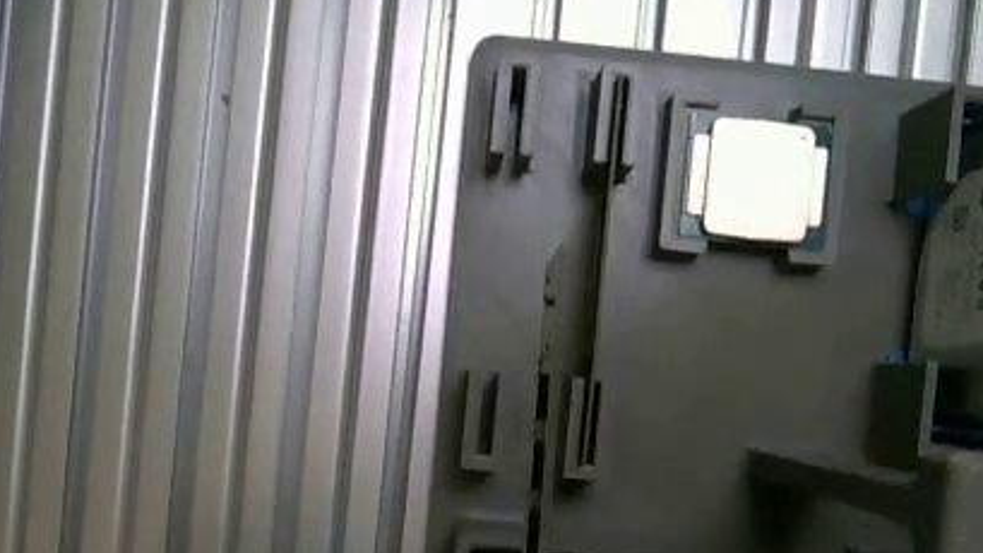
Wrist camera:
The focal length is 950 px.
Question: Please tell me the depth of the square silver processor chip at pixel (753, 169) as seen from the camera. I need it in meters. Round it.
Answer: The depth is 0.34 m.

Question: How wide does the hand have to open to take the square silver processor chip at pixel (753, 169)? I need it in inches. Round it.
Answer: Just about 2 in.

